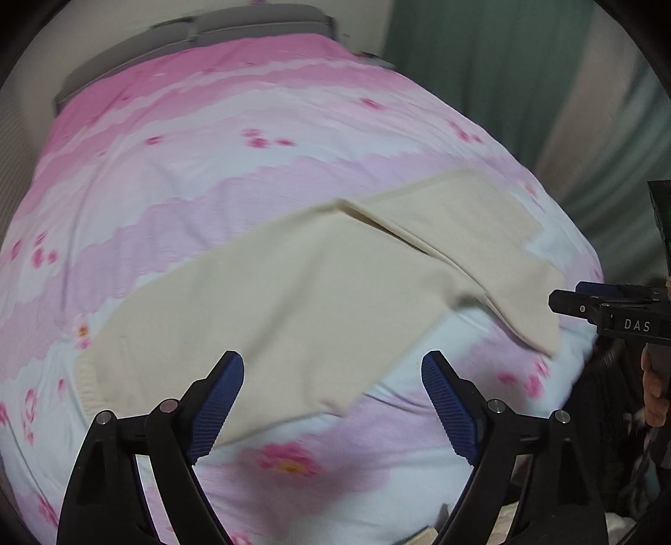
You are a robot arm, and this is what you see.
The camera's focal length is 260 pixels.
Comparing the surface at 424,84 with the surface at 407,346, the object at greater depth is the surface at 424,84.
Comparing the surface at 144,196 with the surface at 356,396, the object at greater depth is the surface at 144,196.
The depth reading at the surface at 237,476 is 21.9 cm.
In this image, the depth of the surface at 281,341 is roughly 29.1 cm.
